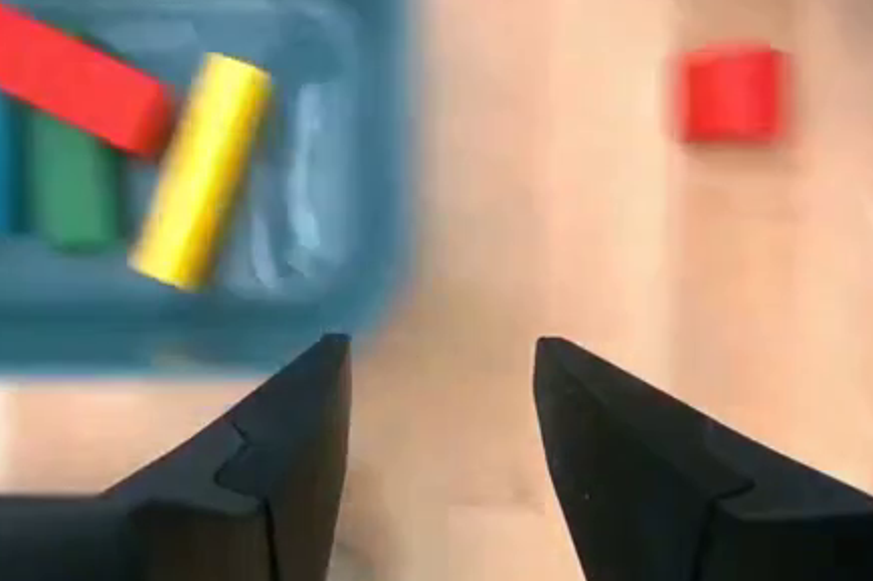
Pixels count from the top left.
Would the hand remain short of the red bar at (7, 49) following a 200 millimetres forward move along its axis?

No.

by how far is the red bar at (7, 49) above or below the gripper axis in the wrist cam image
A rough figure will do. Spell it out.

Up forty-eight millimetres.

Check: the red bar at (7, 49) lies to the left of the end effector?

Yes.

